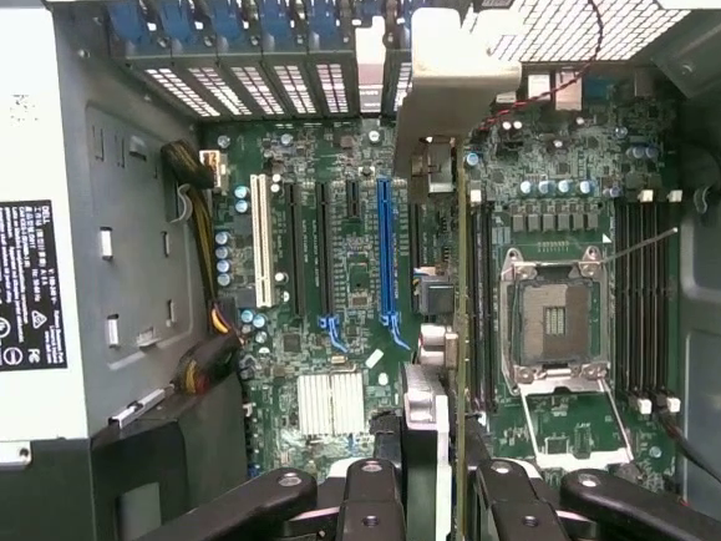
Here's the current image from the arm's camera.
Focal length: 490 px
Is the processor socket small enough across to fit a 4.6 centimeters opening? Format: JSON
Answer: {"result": false}
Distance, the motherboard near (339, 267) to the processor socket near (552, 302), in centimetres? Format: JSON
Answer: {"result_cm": 14.9}
